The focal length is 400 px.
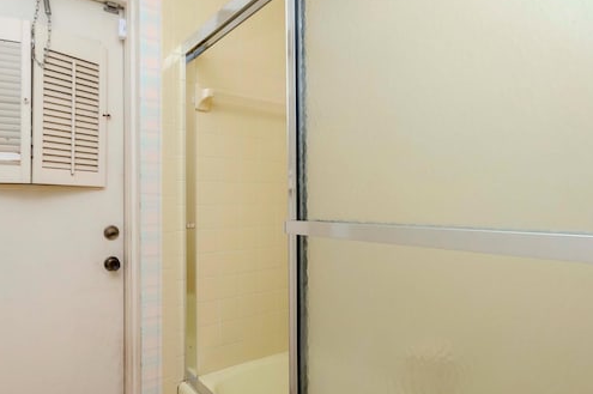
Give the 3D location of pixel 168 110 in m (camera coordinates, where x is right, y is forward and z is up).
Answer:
(-0.52, 1.57, 0.35)

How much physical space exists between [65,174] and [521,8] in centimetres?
142

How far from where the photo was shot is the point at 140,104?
1.49m

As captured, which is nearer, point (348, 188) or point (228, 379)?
point (348, 188)

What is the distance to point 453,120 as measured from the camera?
2.95 feet

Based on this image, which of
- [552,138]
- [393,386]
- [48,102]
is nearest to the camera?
[552,138]

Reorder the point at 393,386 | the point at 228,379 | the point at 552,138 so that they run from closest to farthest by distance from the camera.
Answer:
the point at 552,138 < the point at 393,386 < the point at 228,379

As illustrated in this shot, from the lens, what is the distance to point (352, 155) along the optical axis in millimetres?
976

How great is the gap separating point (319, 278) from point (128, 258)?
861mm

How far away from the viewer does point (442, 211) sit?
33.9 inches

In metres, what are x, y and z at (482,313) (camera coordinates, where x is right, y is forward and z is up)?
(0.47, 1.08, -0.30)

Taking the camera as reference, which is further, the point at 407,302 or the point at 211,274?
the point at 211,274

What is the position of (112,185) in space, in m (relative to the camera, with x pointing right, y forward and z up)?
(-0.73, 1.51, 0.05)

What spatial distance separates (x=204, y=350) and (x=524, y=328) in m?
1.14

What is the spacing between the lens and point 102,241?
4.91 feet

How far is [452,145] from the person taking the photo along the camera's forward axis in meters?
0.90

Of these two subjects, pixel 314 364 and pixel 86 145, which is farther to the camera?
pixel 86 145

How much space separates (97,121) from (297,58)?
33.7 inches

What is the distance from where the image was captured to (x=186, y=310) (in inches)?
63.0

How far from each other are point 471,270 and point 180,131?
1158mm

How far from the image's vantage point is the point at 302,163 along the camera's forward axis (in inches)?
42.2

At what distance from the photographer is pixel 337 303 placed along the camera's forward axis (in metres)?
1.03

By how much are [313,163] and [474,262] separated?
1.66 feet
